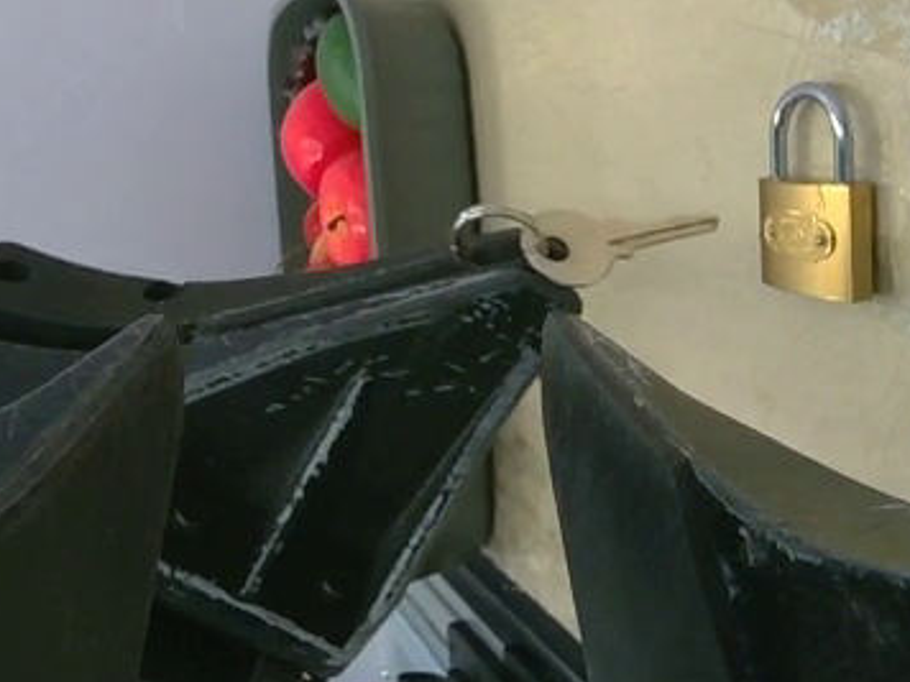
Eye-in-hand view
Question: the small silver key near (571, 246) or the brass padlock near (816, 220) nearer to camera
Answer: small silver key

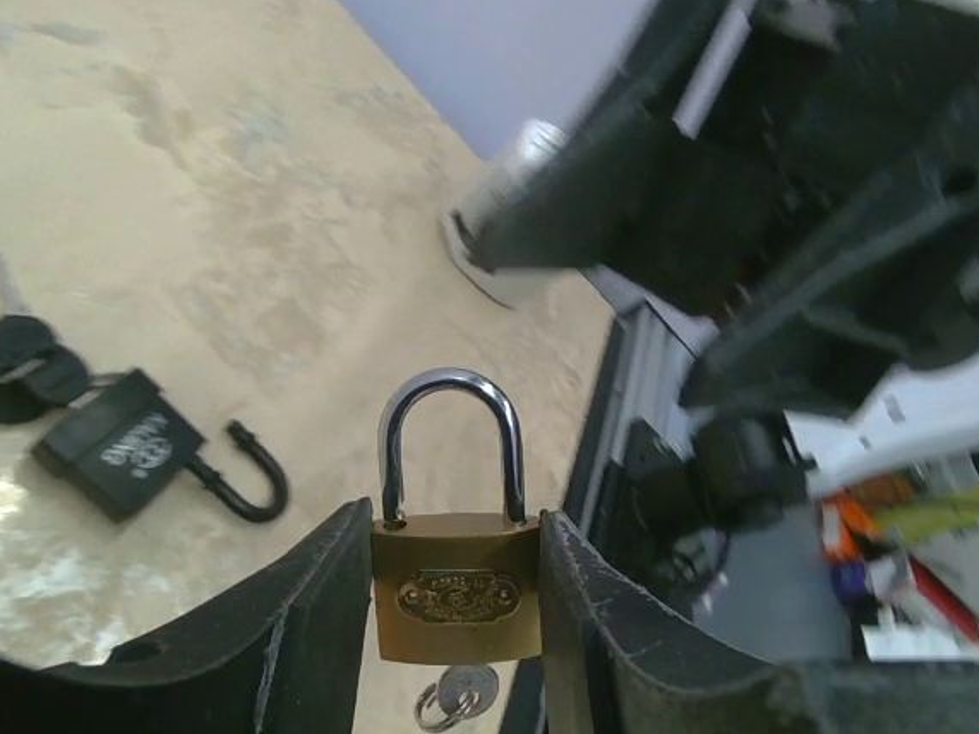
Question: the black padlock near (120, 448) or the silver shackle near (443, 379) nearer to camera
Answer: silver shackle

